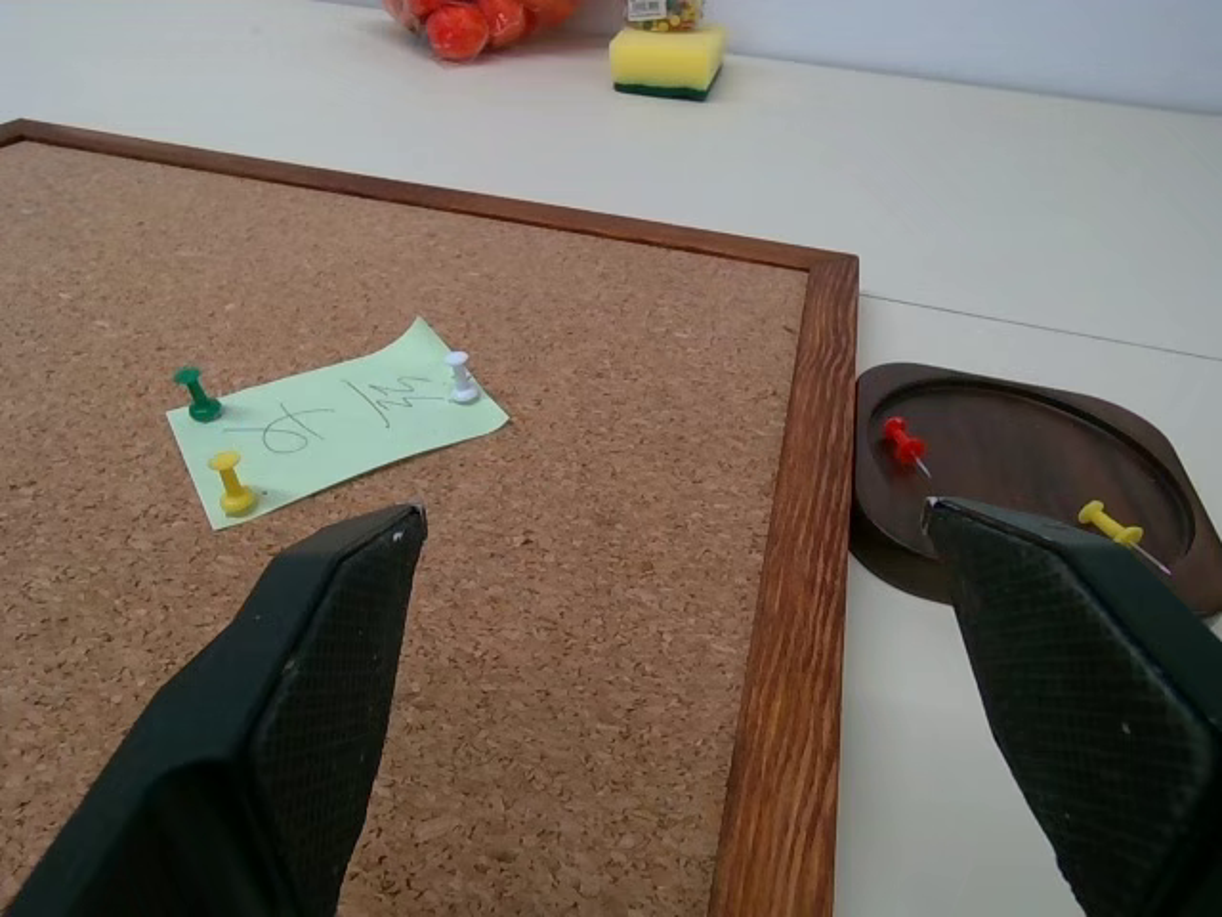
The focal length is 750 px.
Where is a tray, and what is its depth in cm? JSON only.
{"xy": [1146, 478], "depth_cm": 19.8}
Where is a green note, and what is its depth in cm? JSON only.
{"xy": [335, 423], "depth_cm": 19.6}
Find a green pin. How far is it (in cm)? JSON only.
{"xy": [193, 392], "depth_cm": 19.0}
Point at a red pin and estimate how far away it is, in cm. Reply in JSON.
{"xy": [902, 442], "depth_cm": 19.9}
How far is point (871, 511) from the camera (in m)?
0.180
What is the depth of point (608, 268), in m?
0.274
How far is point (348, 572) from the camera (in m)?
0.076
